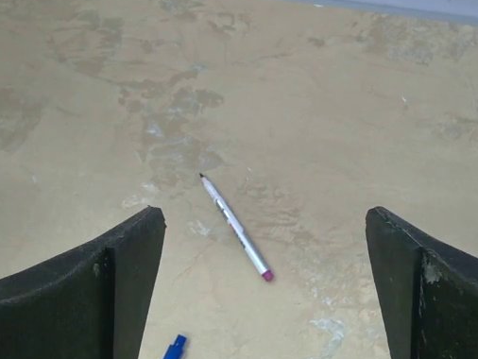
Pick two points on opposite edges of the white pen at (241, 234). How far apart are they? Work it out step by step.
Real size ≈ 13.5 cm
Endpoints: (202, 174), (270, 280)
Size in pixels = √((270 − 202)² + (280 − 174)²) = 126 px
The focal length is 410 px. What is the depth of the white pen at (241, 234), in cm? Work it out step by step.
Distance from the camera = focal length × real size / size in pixels = 410 × 13.5 / 126 = 43.9 cm
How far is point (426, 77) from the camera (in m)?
0.51
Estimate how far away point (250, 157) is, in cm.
45.5
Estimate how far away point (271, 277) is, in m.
0.39
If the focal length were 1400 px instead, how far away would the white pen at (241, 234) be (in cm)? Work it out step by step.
Distance from the camera = focal length × real size / size in pixels = 1400 × 13.5 / 126 = 150.0 cm
